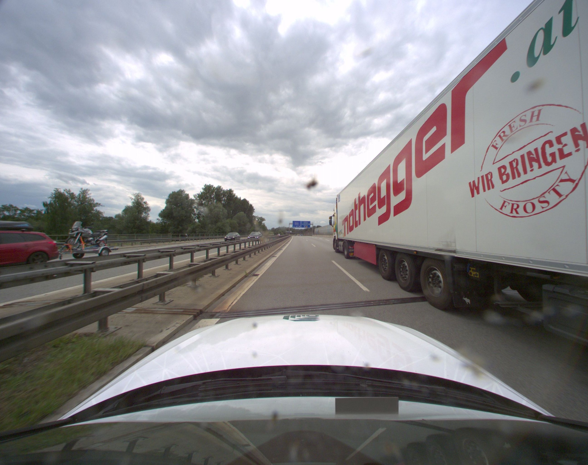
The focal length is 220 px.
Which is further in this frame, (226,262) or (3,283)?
(226,262)

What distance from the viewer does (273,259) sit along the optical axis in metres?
13.3

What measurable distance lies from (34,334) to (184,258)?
31.8 ft

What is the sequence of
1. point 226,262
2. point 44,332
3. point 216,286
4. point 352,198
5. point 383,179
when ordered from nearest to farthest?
point 44,332, point 216,286, point 383,179, point 226,262, point 352,198

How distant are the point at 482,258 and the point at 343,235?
979 centimetres

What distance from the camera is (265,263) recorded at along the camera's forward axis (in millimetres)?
11469

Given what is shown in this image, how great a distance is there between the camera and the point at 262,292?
19.1ft

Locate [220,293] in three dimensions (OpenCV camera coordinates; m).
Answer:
(-1.89, 1.51, 5.37)

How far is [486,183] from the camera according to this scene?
298 cm

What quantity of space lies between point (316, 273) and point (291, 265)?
243cm

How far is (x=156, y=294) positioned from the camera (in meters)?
3.67

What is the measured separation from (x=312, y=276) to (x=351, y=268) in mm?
2385

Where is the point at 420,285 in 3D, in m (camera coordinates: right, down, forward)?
(2.70, 1.19, 4.88)

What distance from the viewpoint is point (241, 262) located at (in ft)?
35.0

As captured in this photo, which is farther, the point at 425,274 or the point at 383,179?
the point at 383,179

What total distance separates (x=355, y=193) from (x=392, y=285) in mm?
4776

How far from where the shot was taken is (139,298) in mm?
3318

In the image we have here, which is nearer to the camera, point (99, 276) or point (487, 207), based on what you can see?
point (487, 207)

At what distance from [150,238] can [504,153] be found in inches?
1250

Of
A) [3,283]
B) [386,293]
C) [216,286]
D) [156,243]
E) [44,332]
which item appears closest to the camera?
[44,332]

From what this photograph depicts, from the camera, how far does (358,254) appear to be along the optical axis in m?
11.0

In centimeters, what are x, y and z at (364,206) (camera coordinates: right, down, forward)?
(261, -97, 870)

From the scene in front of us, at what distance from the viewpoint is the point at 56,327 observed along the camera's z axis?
2253 mm
